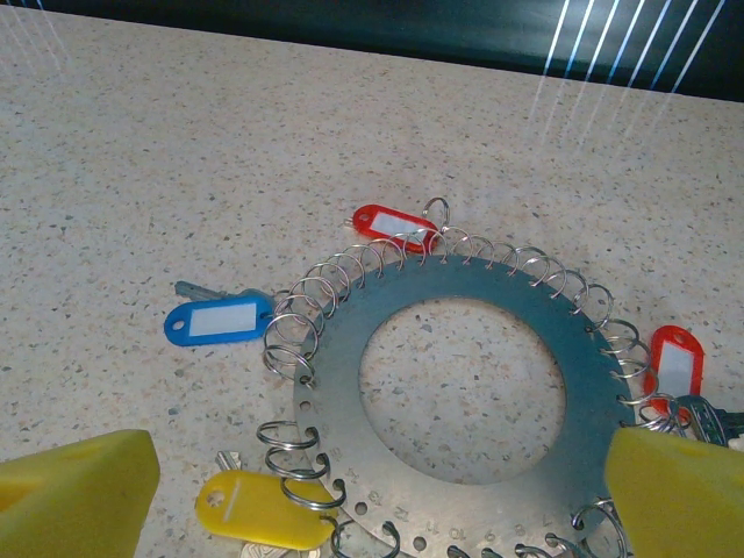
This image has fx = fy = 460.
**To push the red tag @ <395, 224> away from the blue-tagged key @ <219, 322>, which side of the red tag @ <395, 224> does my hand go on, right or left, from the camera's view? Return JSON.**
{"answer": "left"}

**If the image were flipped top-to-bottom, would the blue-tagged key @ <219, 322> lie to the left or right of the red tag @ <395, 224>? Return JSON.**
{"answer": "left"}

